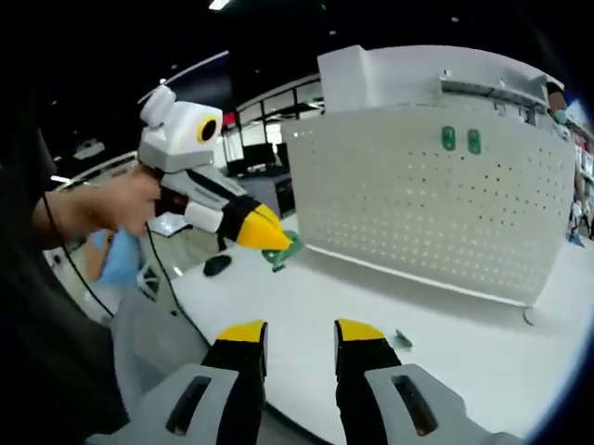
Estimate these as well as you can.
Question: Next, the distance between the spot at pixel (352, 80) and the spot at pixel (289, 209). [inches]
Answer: 83.5

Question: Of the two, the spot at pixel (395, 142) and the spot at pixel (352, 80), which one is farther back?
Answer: spot at pixel (352, 80)

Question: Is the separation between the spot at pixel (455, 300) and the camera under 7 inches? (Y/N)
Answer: N

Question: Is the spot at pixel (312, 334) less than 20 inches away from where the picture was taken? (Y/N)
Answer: Y

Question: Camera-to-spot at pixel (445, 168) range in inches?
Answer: 10.7

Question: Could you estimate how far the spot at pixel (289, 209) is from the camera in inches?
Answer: 108.8

